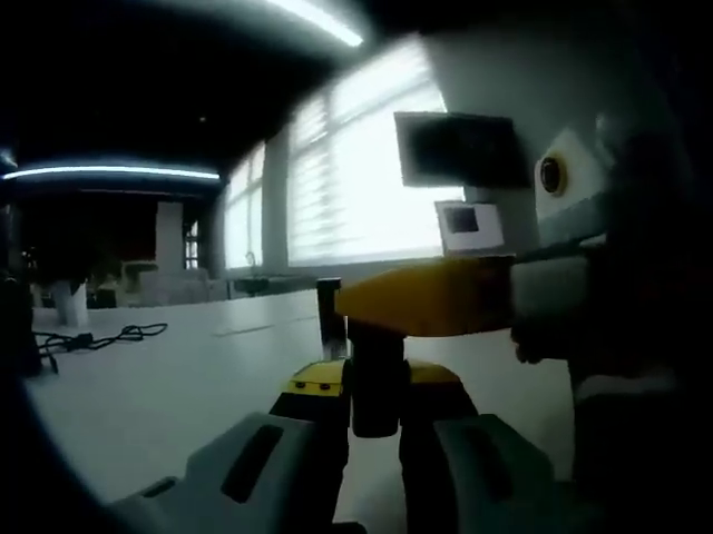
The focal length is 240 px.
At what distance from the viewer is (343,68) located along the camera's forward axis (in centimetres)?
176.5

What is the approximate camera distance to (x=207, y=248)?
4.414 metres

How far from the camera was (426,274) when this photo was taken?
0.077 metres

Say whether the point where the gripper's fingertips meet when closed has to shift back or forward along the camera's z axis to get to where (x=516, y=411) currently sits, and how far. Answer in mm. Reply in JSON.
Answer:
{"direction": "forward", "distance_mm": 23}

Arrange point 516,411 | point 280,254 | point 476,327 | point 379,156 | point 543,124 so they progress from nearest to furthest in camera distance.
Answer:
point 476,327, point 516,411, point 543,124, point 379,156, point 280,254

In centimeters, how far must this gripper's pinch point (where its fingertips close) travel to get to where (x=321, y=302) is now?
16.3

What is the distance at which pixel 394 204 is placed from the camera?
1.482m

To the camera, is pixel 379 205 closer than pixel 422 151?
No

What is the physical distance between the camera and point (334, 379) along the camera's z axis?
8.7cm

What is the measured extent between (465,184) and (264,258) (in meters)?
2.396

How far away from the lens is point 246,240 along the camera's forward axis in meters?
3.015

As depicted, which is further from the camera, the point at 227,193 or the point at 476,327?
the point at 227,193

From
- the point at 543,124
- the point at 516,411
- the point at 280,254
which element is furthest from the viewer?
the point at 280,254

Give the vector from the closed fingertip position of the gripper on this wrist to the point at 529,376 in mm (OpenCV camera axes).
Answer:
(191, 84, 70)

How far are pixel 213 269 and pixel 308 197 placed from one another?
11.327 ft

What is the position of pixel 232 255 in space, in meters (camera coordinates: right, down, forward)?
(-2.132, -0.049, 3.421)

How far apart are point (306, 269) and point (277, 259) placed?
1.792 ft

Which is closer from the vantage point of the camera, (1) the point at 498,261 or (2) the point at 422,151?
(1) the point at 498,261

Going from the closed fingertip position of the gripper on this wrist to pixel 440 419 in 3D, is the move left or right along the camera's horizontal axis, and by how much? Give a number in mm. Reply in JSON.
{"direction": "right", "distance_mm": 28}

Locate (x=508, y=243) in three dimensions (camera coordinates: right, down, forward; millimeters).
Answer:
(709, -75, 1001)

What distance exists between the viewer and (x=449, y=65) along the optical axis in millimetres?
1103

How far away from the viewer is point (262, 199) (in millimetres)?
2687

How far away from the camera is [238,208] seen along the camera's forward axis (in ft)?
10.567

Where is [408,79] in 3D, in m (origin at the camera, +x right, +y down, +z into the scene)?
(0.325, -1.305, 1.340)

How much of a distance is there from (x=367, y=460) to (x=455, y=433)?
144mm

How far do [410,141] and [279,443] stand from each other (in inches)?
40.50

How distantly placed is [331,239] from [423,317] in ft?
6.032
